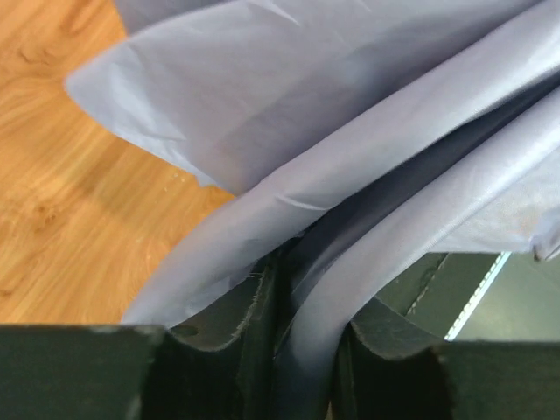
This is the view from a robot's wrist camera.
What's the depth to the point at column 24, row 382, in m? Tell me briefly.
0.033 metres, roughly.

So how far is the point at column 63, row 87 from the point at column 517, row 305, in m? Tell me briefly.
0.526 metres

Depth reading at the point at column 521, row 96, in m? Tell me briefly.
I'd estimate 0.103 metres.

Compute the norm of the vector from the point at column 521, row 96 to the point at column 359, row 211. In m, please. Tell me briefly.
Somewhere around 0.057 metres.

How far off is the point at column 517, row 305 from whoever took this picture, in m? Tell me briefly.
It's 0.424 metres away.

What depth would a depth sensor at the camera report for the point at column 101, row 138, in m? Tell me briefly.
I'd estimate 0.350 metres.

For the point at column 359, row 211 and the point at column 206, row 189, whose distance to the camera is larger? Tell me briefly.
The point at column 206, row 189 is further away.

